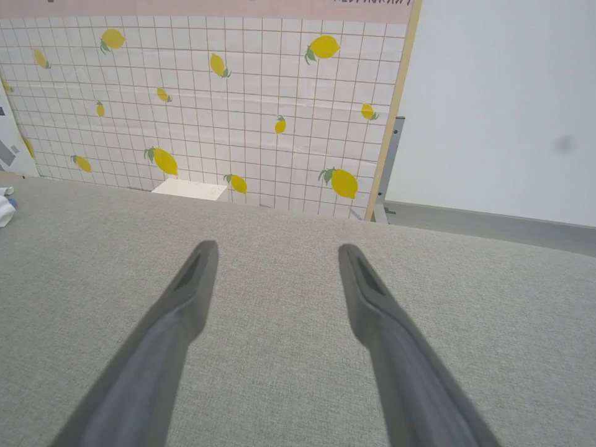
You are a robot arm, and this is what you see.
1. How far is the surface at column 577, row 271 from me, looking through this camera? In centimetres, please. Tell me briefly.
I'd estimate 38.6 cm.
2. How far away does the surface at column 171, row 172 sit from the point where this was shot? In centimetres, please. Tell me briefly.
94.1 cm, roughly.
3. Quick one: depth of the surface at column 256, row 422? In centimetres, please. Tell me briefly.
It's 19.2 cm away.
